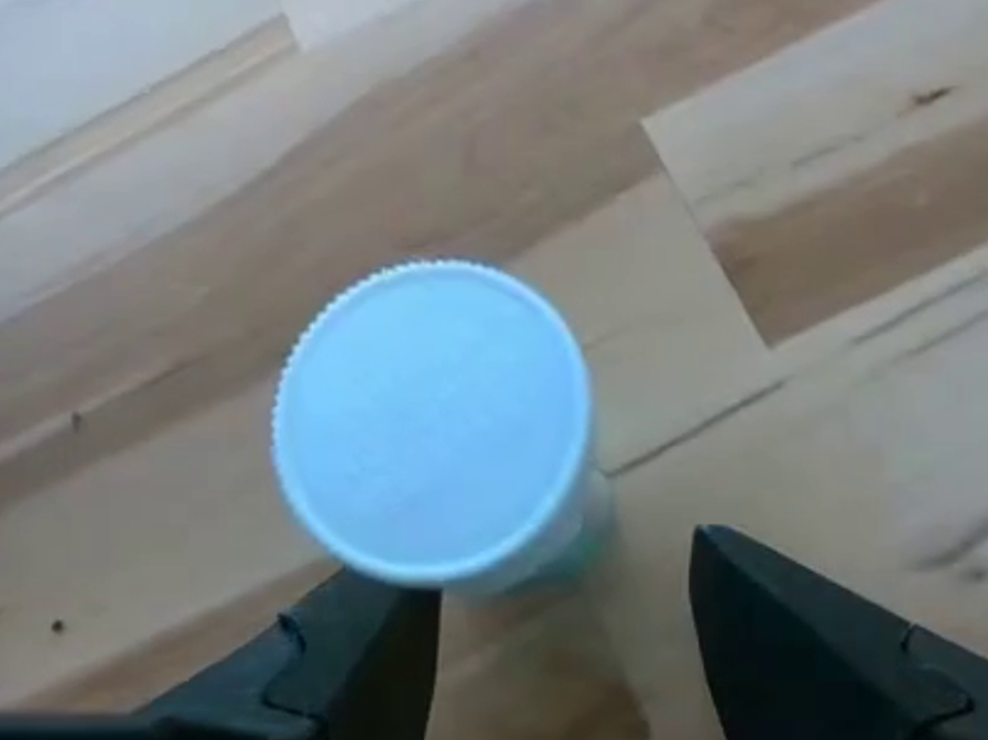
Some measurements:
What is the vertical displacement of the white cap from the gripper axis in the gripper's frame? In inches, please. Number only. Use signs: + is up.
+1.4

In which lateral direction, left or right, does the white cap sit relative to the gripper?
left

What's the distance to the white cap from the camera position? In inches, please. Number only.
2.6

